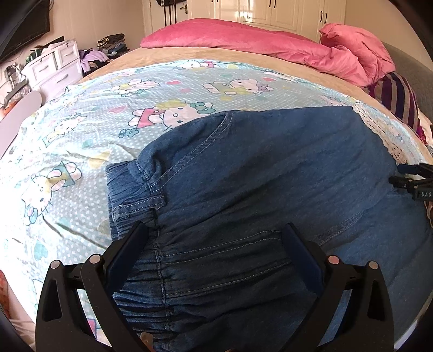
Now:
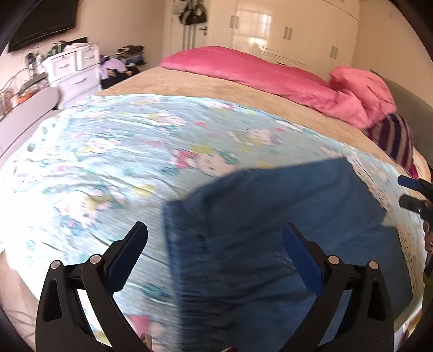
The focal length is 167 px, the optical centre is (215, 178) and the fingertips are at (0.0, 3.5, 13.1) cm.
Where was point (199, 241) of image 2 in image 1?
[148, 218]
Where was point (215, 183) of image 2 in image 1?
[173, 132]
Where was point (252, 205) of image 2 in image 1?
[228, 154]
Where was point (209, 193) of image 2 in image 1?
[162, 146]
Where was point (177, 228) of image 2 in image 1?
[116, 201]
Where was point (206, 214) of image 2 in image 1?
[158, 176]
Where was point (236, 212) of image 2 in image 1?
[202, 166]
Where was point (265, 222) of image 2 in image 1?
[246, 179]
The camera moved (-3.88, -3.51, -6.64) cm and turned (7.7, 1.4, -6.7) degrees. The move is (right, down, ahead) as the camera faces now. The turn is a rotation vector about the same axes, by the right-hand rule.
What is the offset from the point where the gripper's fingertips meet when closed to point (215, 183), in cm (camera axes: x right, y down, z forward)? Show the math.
Same point in image 1: (173, 132)
Lens distortion: small
With the camera's turn undone = (173, 132) rotated by (-7.7, -1.4, 6.7) degrees = (174, 151)
Disparity in x = 174 - 215 = -41 px
Pixels from centre = 174 - 215 = -41 px
Depth = (focal length × move right - pixels from centre × move ahead) / disparity = (167 × (-3.88) - (-41) × (-6.64)) / (-41) = (-647.96 - 272.24) / (-41) = -920.2 / (-41) = 22.4 cm
Right of the camera = (x - centre x) × depth / focal length = (215 - 215) × 22.4 / 167 = 0.0 cm
Down from the camera = (y - centre y) × depth / focal length = (183 - 178) × 22.4 / 167 = 0.7 cm
Offset = (right, down, depth) - fingertips = (0.0, 0.7, 22.4) - (0.0, 3.5, 13.1) = (0.0, -2.8, 9.3) cm
Is that point where the fingertips would close? no
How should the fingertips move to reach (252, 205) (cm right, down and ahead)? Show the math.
Same point in image 1: (228, 154)
Lens distortion: small
With the camera's turn undone = (228, 154) rotated by (-7.7, -1.4, 6.7) degrees = (225, 178)
Disparity in x = 225 - 252 = -27 px
Pixels from centre = 225 - 215 = 10 px
Depth = (focal length × move right - pixels from centre × move ahead) / disparity = (167 × (-3.88) - 10 × (-6.64)) / (-27) = (-647.96 - (-66.4)) / (-27) = -581.56 / (-27) = 21.5 cm
Right of the camera ≈ 5.0 cm
Down from the camera ≈ 3.5 cm
Offset = (right, down, depth) - fingertips = (5.0, 3.5, 21.5) - (0.0, 3.5, 13.1) = (5.0, 0.0, 8.4) cm
Is that point where the fingertips would close? no
